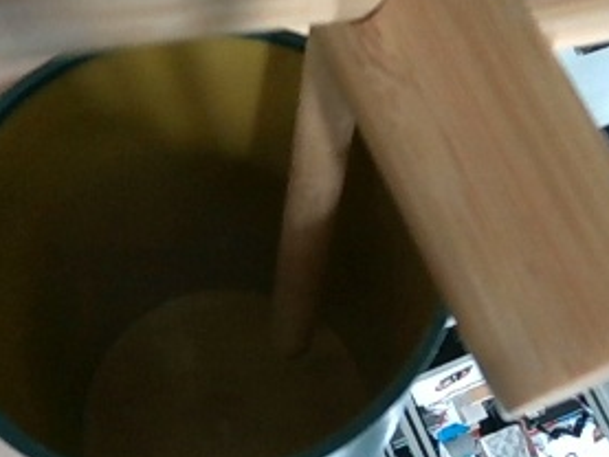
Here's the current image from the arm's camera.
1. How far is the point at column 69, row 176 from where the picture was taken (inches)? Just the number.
6.0
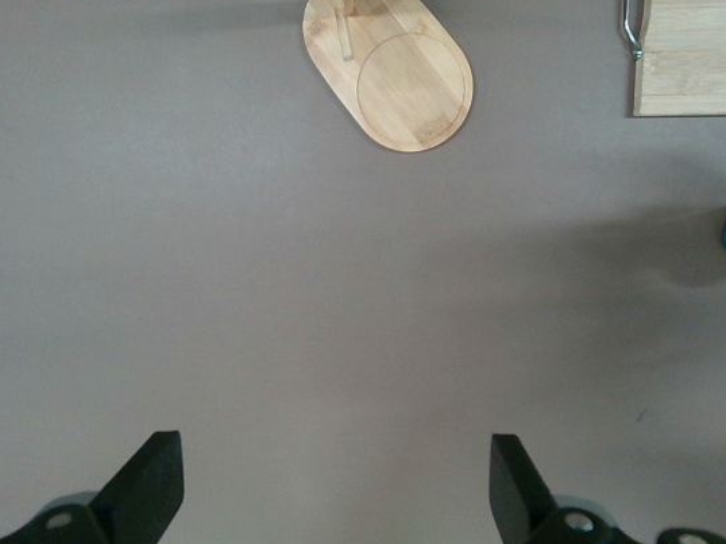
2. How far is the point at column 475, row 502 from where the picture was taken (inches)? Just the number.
26.2
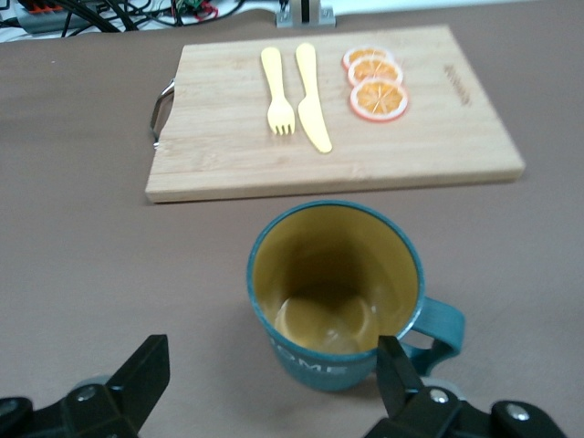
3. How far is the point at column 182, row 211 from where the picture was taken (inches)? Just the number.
12.3
